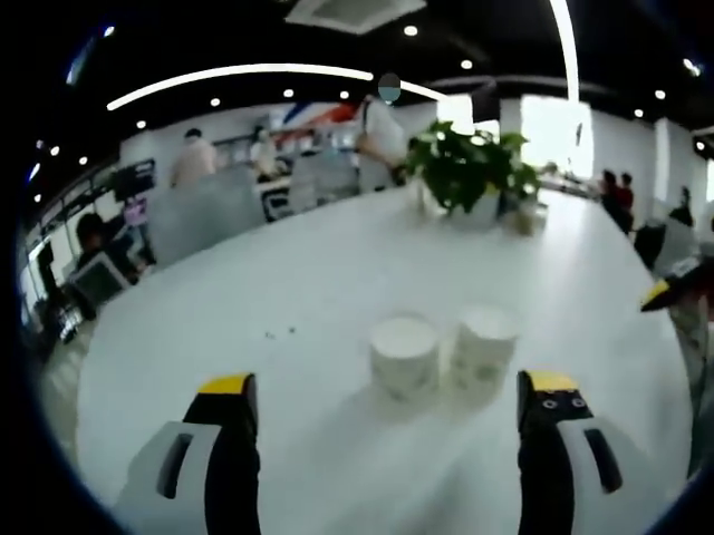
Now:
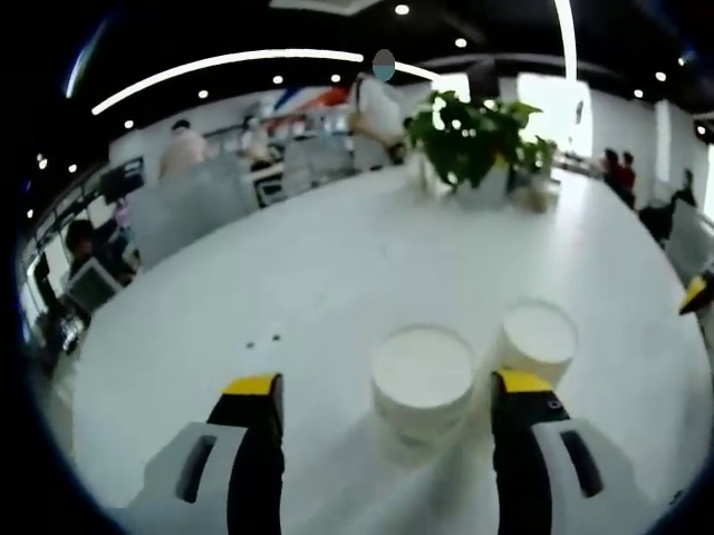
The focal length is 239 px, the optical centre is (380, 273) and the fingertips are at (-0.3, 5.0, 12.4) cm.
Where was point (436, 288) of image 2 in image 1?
[425, 298]
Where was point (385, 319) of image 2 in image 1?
[380, 321]
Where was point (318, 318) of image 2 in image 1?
[319, 320]
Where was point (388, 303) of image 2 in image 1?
[383, 309]
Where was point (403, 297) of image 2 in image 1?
[396, 304]
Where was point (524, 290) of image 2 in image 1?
[510, 304]
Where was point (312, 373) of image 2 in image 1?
[311, 364]
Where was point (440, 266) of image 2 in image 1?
[429, 281]
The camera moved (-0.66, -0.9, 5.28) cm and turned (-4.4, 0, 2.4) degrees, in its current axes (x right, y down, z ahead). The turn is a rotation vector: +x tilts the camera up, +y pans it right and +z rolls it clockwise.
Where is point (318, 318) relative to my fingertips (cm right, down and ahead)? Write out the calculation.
Match in image 1: (319, 320)
Lens distortion: small
Without the rotation = (319, 320) rotated by (4.4, 0, -2.4) degrees = (321, 304)
Shift in y = 304 - 318 = -14 px
Pixels from centre = 304 - 273 = 31 px
Depth = (focal length * move down - pixels from centre * move ahead) / shift = (239 * (-0.9) - 31 * 5.28) / (-14) = (-215.1 - 163.68) / (-14) = -378.78 / (-14) = 27.1 cm
Right of the camera ≈ -7.3 cm
Down from the camera ≈ 5.2 cm
Offset = (right, down, depth) - fingertips = (-7.3, 5.2, 27.1) - (-0.3, 5.0, 12.4) = (-7.0, 0.2, 14.7) cm
If I closed now, would that point be between the fingertips? no
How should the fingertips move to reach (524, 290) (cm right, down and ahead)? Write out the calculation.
Match in image 1: (510, 304)
Lens distortion: too large to triangulate
Depth ≈ 26.4 cm
Right of the camera ≈ 18.4 cm
Down from the camera ≈ 2.1 cm
Offset = (right, down, depth) - fingertips = (18.4, 2.1, 26.4) - (-0.3, 5.0, 12.4) = (18.7, -2.9, 14.0) cm
If I closed now, would that point be between the fingertips? no
